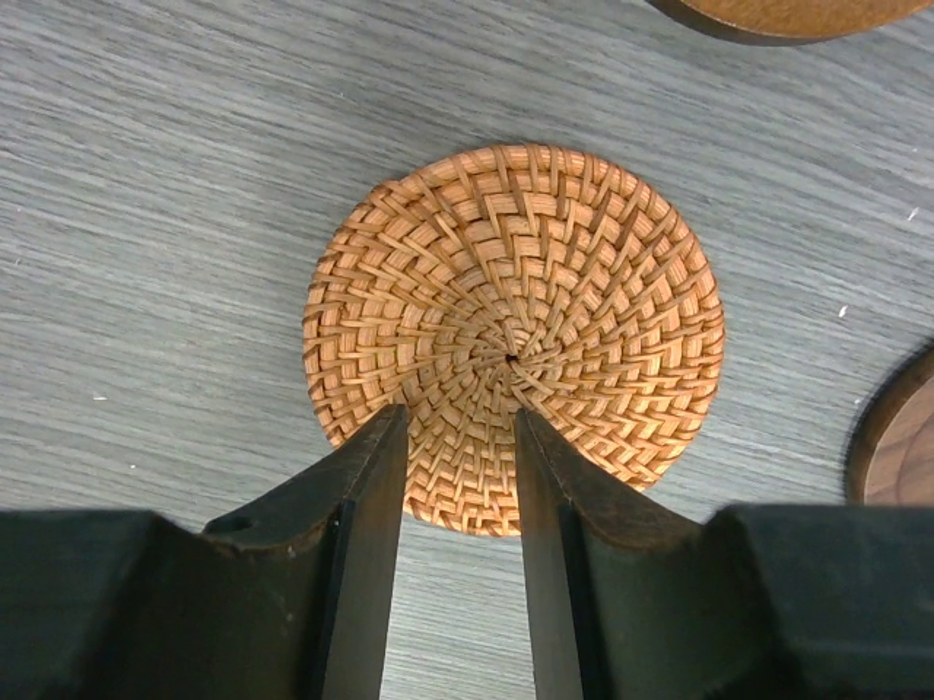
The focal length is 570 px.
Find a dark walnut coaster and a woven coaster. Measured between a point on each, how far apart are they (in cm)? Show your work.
Dark walnut coaster: at (890, 470), depth ~ 15.6 cm
Woven coaster: at (507, 277), depth ~ 13.7 cm
Difference across the image ~ 11.9 cm
Depth difference = 15.6 - 13.7 = 1.9 cm
Straight-line distance = sqrt(difference across the image**2 + depth difference**2) = sqrt(11.9**2 + 1.9**2) = 12.1 cm
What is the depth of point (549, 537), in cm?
8.8
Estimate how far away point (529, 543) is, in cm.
11.4
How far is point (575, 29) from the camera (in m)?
0.123
